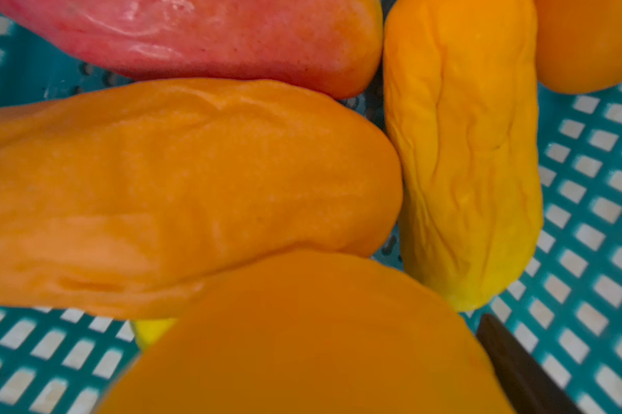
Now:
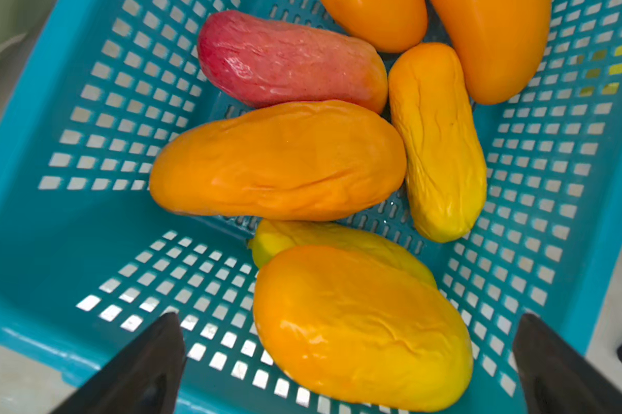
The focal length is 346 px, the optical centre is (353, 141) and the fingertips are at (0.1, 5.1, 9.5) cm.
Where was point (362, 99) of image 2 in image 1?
[330, 70]
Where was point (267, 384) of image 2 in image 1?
out of view
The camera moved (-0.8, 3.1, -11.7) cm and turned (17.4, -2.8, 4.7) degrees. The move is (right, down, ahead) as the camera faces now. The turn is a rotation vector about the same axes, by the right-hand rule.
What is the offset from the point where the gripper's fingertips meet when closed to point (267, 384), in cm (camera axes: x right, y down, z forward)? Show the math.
In image 1: out of view, so can't triangulate
Depth ≈ 15.5 cm
Right of the camera ≈ -3.8 cm
Down from the camera ≈ 10.2 cm
From the fingertips = (right, down, depth) - fingertips = (-3.8, 10.2, 15.5) - (0.1, 5.1, 9.5) = (-3.9, 5.1, 6.0) cm
Is that point where the fingertips would close? no
